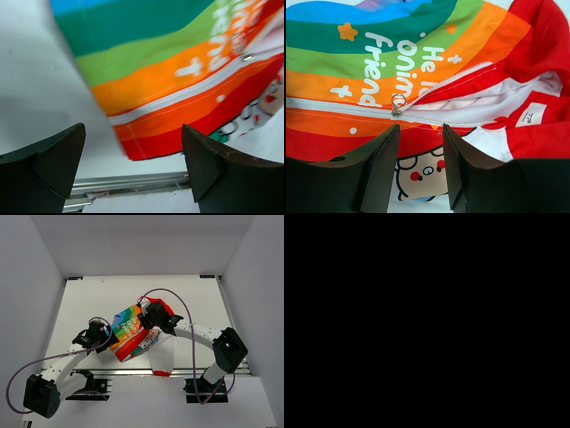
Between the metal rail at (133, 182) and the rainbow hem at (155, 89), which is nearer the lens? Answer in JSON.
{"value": "rainbow hem"}

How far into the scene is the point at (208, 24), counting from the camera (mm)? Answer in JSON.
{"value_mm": 164}

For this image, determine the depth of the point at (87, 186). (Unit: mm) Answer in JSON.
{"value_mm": 232}

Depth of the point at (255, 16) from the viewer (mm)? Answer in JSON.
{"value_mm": 207}

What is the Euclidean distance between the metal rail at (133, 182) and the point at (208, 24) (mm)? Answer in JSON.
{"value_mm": 234}

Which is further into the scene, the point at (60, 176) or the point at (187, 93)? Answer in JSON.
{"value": "point at (187, 93)"}

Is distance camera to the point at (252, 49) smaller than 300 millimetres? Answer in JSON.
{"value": true}

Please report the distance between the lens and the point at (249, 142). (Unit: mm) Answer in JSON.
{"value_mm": 366}

